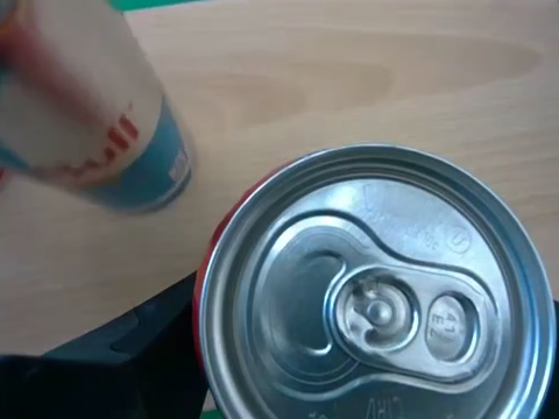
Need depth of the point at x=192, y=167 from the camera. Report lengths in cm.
~19.4 cm.

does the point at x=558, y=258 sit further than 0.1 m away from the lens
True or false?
True.

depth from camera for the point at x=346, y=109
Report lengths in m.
~0.204 m.

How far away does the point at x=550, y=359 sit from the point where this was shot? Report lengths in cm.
~6.4 cm.

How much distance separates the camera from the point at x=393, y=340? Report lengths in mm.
~67 mm.

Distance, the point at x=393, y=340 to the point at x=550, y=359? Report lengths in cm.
~2.9 cm.

